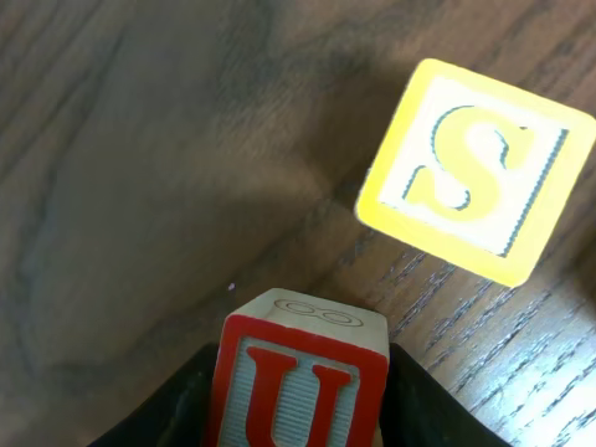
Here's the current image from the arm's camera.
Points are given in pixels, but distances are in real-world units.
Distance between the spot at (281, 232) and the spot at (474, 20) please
About 0.069 m.
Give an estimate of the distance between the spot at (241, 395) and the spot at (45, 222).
About 0.087 m.
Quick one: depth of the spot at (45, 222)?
About 0.119 m.
